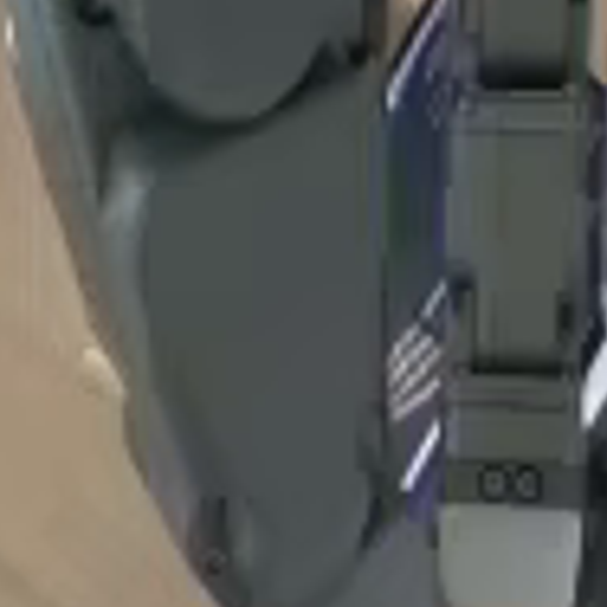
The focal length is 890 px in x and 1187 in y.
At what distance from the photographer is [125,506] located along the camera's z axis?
2.694m

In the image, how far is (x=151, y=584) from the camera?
2.687m

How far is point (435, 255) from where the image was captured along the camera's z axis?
953mm

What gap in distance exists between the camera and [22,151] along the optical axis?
8.876 feet

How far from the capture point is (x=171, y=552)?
2.681 meters

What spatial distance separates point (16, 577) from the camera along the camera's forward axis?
2.724 m
